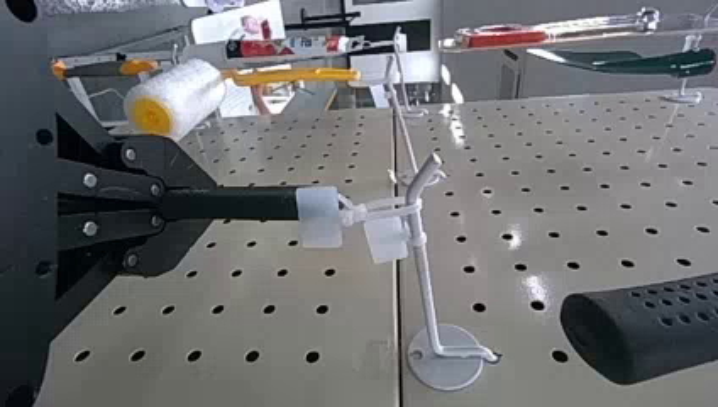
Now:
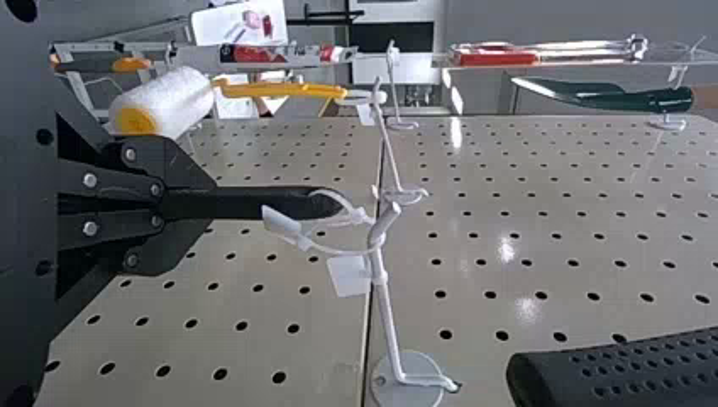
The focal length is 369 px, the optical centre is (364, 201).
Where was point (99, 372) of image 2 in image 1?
[129, 359]
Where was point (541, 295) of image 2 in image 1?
[573, 265]
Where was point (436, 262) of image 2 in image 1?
[460, 239]
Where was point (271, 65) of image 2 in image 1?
[278, 58]
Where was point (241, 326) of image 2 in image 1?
[269, 309]
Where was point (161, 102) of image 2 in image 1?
[175, 93]
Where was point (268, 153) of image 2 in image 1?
[279, 146]
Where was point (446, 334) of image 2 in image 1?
[479, 307]
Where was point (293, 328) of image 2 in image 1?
[322, 309]
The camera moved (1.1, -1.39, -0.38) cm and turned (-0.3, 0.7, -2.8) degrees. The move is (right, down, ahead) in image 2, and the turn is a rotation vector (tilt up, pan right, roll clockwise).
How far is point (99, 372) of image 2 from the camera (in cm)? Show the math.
Same point in image 1: (129, 359)
Lens distortion: small
Corrected for the turn = (129, 359) rotated by (0.3, -0.7, 2.8) degrees = (116, 346)
Parallax in y = 346 - 372 = -26 px
Pixels from centre = 346 - 201 = 145 px
Depth = (focal length * move down - pixels from centre * move ahead) / parallax = (369 * (-1.39) - 145 * (-0.38)) / (-26) = (-512.91 - (-55.1)) / (-26) = -457.81 / (-26) = 17.6 cm
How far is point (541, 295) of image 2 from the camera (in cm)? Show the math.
Same point in image 1: (573, 265)
Lens distortion: small
Corrected for the turn = (573, 265) rotated by (0.3, -0.7, 2.8) degrees = (564, 273)
Parallax in x = 564 - 541 = 23 px
Pixels from centre = 564 - 364 = 200 px
Depth = (focal length * move right - pixels from centre * move ahead) / parallax = (369 * 1.1 - 200 * (-0.38)) / 23 = (405.9 - (-76)) / 23 = 481.9 / 23 = 21.0 cm
